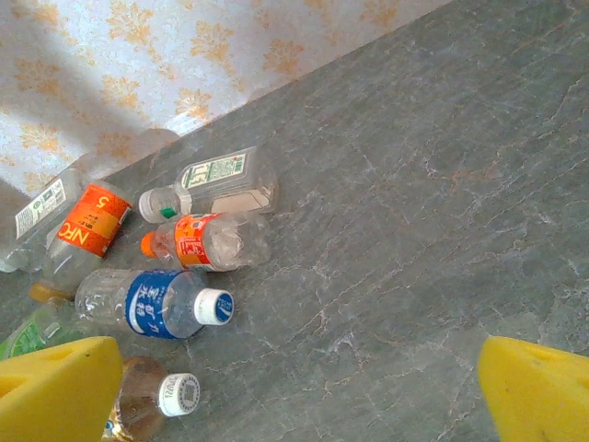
**Someone sharing the camera's viewpoint is told to glance toward the blue-labelled bottle at (168, 304). With 12 o'clock straight ahead, should they glance nearer 9 o'clock or 3 o'clock?**
9 o'clock

**Relative to the gripper, which way, left or right in the camera view, is the white-labelled bottle at (237, 181)'s sideways misalignment?**
left

**Annotating this image, I draw a line starting at the white-labelled bottle at (237, 181) and ending at the gripper. Does it head right or left?**
right

**Would turning the camera right swing it toward or away from the blue-labelled bottle at (168, 304)?**
away from

